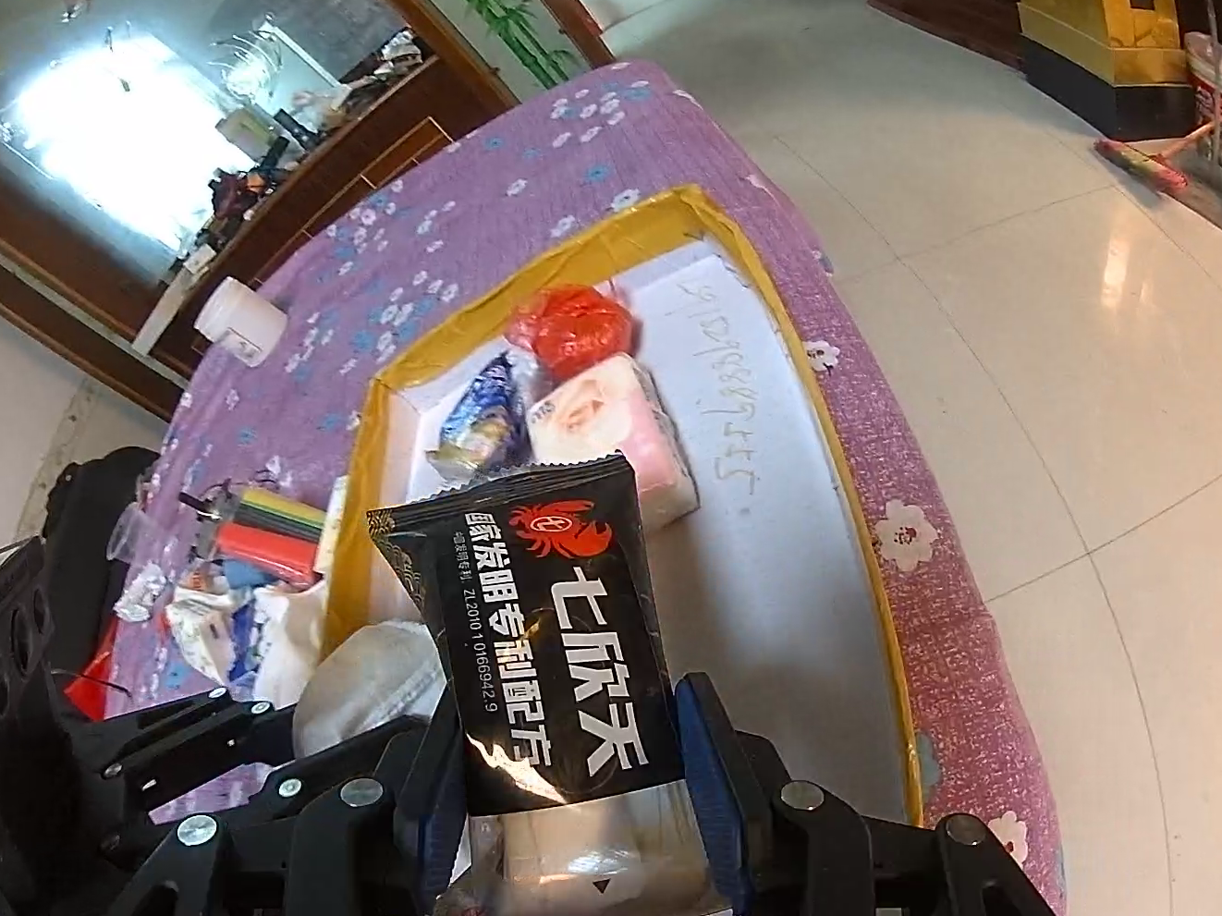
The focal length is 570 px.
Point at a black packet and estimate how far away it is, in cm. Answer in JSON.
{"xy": [524, 570], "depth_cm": 12.8}
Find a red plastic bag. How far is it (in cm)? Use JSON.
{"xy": [570, 329], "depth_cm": 24.9}
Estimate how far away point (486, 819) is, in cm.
10.3
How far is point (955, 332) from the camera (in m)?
0.94
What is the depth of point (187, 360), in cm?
141.3
